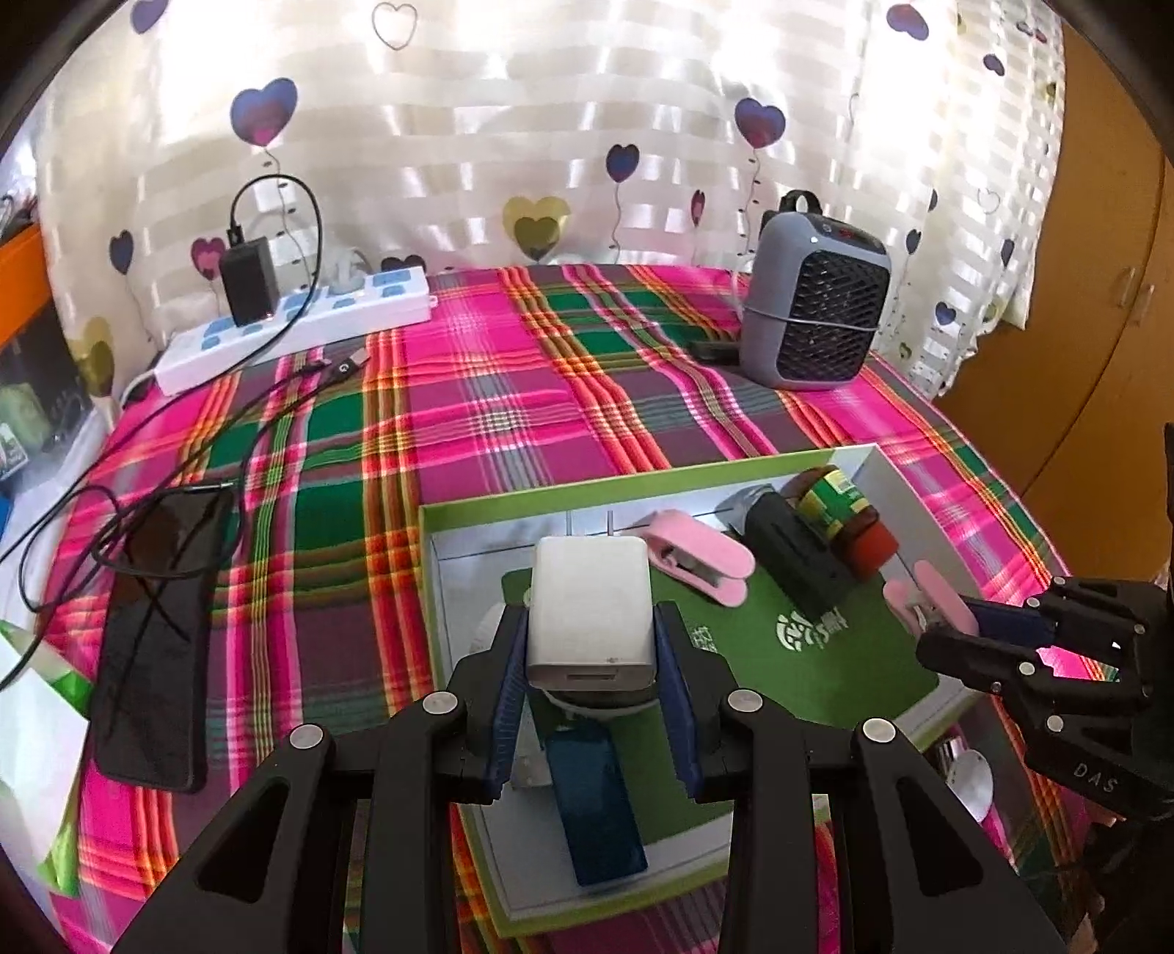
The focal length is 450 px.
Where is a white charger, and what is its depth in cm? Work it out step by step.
Position in the image: (591, 608)
Opposite edges: (591, 536), (591, 692)
Span in the image = 692 - 536 = 156 px
Physical span ≈ 4.2 cm
Depth = focal length * physical span / span in the image = 450 * 4.2 / 156 = 12.1 cm
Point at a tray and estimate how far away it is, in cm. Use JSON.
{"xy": [470, 514], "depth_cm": 17.0}
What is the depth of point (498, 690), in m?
0.083
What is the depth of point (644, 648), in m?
0.106
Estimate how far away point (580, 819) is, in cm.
11.0
